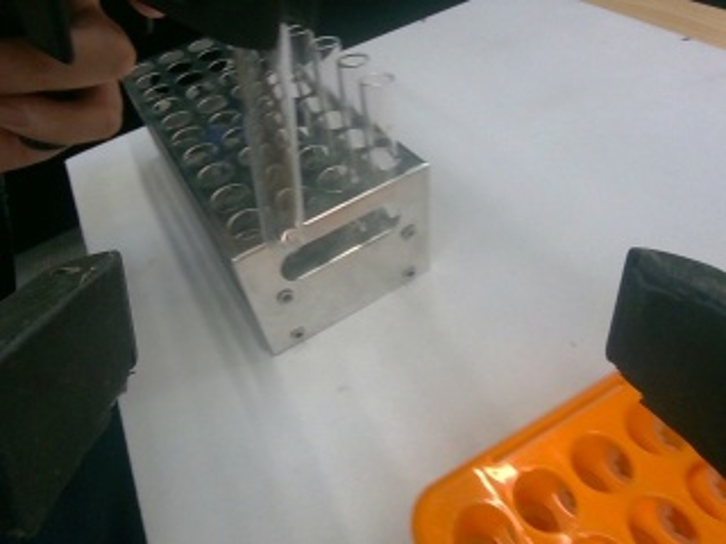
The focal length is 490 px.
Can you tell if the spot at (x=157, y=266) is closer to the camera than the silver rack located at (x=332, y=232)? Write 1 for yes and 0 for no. 0
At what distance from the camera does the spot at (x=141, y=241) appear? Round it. Approx. 33 centimetres.
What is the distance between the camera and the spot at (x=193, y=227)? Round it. Approx. 33 centimetres.
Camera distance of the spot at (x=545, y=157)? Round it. Approx. 34 centimetres.
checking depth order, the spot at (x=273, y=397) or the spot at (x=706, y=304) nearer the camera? The spot at (x=706, y=304).
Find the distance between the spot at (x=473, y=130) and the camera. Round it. Approx. 37 centimetres.
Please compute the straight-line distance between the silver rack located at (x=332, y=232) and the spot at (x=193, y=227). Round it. Approx. 14 centimetres.
